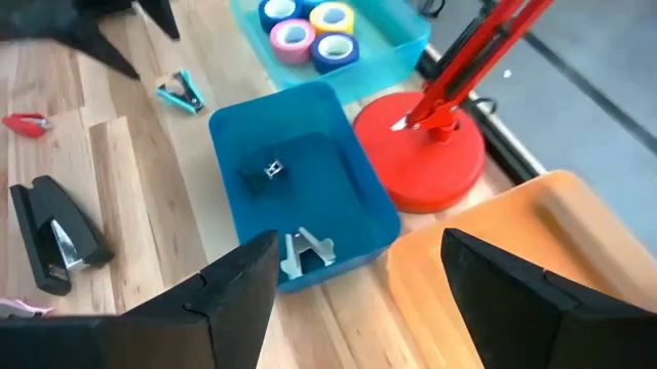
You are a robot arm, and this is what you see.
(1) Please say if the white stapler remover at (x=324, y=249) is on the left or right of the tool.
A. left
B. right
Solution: A
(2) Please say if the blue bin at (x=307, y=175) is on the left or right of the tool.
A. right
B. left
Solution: B
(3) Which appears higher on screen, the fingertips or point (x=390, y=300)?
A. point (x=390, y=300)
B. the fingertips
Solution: B
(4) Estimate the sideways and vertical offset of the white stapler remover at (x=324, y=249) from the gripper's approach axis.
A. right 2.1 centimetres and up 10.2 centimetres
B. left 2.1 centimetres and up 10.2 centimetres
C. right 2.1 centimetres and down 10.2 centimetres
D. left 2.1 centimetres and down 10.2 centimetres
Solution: D
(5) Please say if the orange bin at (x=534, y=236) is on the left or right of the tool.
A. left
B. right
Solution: B
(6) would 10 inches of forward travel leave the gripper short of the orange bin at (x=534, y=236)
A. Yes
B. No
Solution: B
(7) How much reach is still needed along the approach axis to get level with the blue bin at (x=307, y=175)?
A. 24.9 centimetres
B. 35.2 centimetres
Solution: A
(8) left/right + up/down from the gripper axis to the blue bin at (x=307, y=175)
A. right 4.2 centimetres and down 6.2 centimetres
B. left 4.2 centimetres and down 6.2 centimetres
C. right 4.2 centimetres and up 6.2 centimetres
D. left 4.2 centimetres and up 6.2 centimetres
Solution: B
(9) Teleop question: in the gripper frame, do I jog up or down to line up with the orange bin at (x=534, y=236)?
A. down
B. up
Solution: A
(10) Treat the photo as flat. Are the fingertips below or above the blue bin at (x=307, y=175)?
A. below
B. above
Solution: A
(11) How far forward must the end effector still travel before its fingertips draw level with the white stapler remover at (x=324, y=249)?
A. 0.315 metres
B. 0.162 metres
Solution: B
